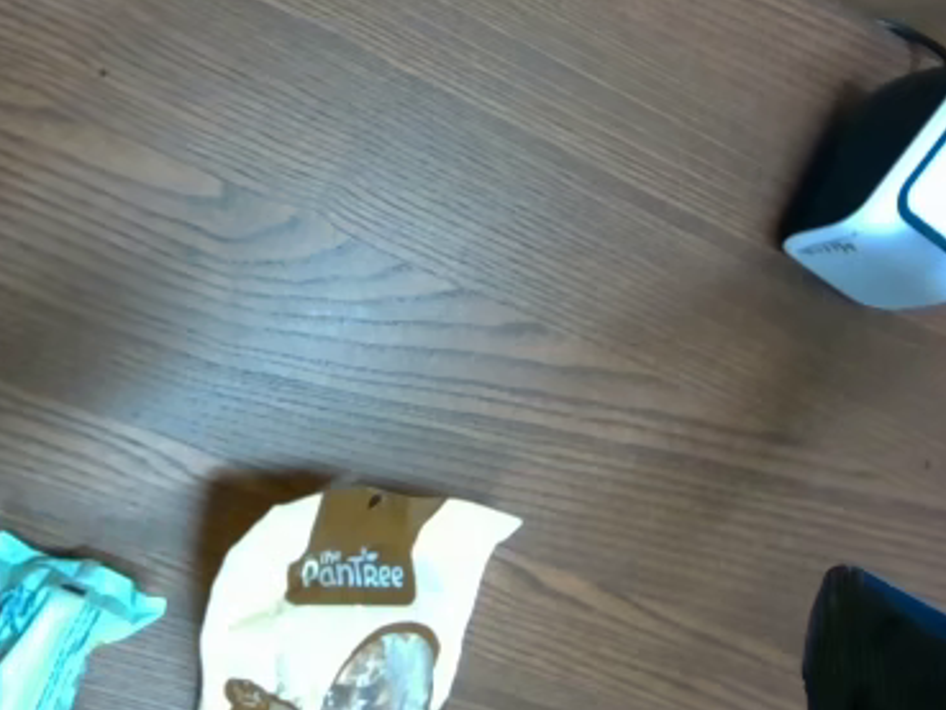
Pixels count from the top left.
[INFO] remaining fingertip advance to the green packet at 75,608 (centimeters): 18.4
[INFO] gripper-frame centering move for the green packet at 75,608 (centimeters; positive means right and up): -11.5, -18.7
